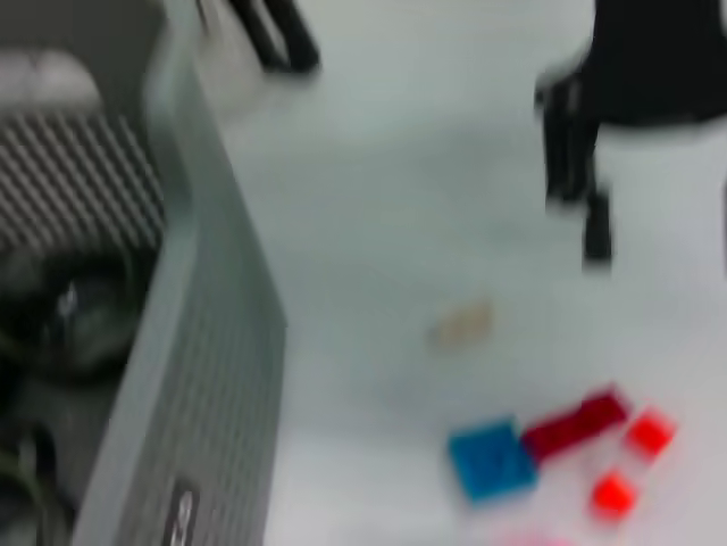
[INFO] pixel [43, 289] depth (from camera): 15 inches
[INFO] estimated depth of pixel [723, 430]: 12 inches
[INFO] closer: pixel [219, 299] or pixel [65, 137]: pixel [219, 299]
